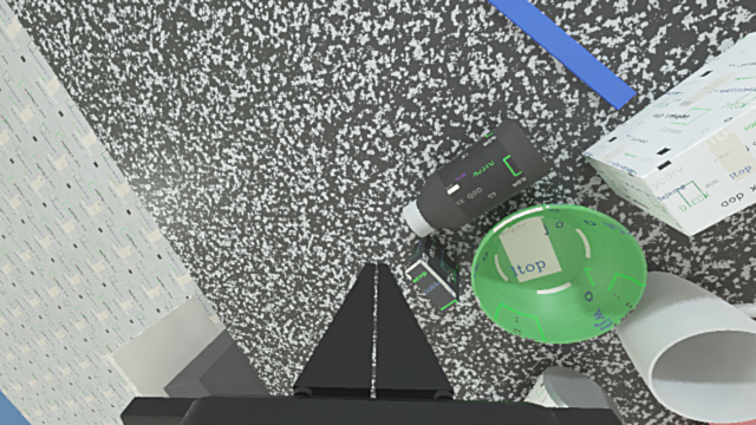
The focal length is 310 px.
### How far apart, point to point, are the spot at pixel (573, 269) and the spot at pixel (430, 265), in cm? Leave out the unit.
12.3

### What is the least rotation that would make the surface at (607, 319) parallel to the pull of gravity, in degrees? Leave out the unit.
13

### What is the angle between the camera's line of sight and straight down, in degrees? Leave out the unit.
24

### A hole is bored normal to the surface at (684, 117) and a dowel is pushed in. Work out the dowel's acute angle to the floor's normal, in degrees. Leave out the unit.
90

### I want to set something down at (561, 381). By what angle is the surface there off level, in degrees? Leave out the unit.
90

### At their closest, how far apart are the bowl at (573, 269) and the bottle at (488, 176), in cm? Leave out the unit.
1.1

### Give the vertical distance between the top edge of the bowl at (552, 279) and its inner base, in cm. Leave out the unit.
3.9

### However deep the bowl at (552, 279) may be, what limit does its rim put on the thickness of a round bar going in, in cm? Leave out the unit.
11.1

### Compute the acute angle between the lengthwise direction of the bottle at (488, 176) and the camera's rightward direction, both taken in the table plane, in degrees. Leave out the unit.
40

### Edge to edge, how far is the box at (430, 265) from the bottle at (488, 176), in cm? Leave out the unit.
0.9

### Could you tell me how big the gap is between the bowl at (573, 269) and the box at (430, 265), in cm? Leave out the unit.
1.1

